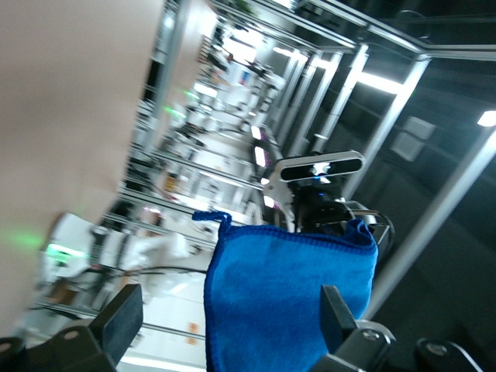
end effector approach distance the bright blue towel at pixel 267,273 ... 4.6 centimeters
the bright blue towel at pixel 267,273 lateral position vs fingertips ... Right: 2.2 centimeters
